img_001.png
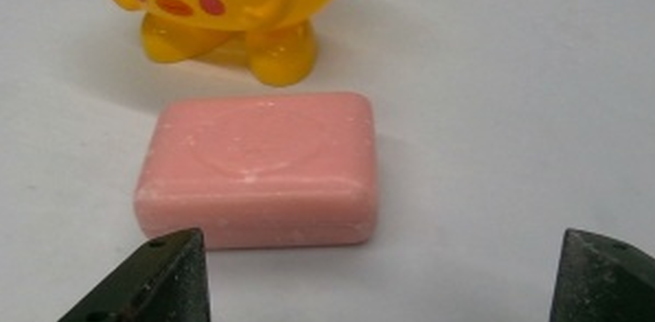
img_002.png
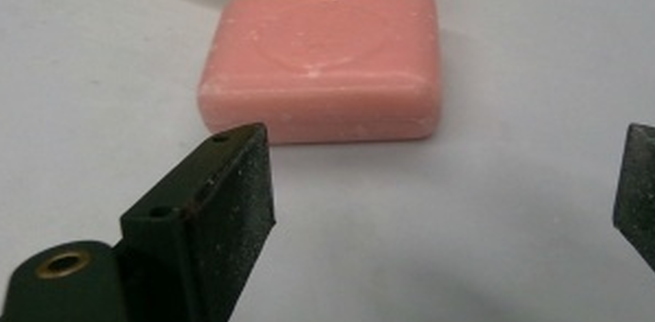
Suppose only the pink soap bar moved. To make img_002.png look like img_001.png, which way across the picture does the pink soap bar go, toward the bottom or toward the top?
Toward the bottom

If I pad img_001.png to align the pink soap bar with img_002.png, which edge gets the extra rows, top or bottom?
Bottom

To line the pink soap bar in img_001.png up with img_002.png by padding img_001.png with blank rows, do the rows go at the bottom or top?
Bottom

